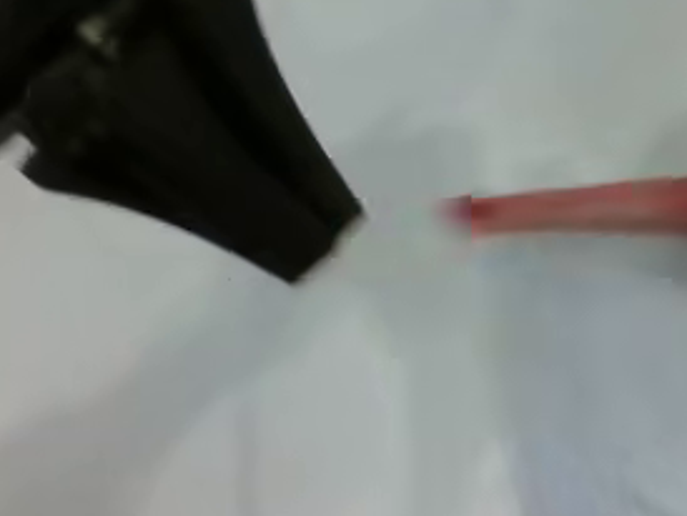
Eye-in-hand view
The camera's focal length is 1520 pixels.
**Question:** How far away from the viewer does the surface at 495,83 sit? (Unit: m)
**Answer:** 0.565 metres.

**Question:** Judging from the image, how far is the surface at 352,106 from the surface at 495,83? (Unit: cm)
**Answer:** 7.4 centimetres.

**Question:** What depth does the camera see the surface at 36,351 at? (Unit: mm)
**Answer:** 665 millimetres.

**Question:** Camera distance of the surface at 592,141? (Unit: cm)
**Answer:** 51.3 centimetres.

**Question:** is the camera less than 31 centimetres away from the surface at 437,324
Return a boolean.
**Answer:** False

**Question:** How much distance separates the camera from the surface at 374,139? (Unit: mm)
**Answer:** 595 millimetres.

